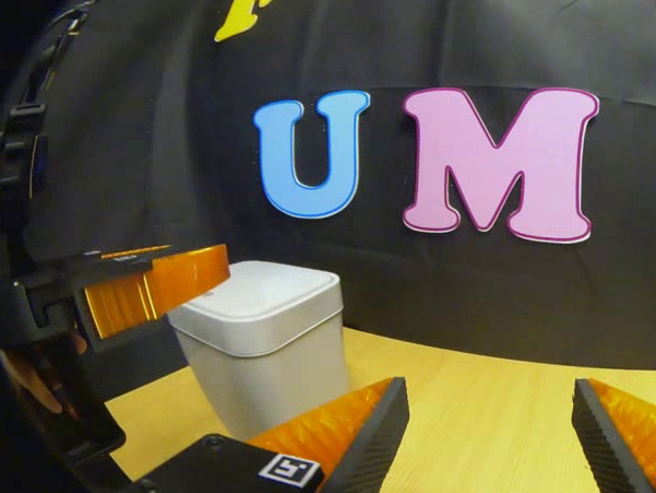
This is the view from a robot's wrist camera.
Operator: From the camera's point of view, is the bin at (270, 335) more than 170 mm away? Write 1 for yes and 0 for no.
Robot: 1
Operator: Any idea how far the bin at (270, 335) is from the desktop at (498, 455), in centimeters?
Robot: 36.5 cm
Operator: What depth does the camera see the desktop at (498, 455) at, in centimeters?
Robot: Close to 37.3 cm.
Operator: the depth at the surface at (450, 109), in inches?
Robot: 20.1 in or so.
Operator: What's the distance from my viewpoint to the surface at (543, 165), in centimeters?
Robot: 44.4 cm, roughly.
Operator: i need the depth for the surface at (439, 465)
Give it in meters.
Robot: Somewhere near 0.384 m.
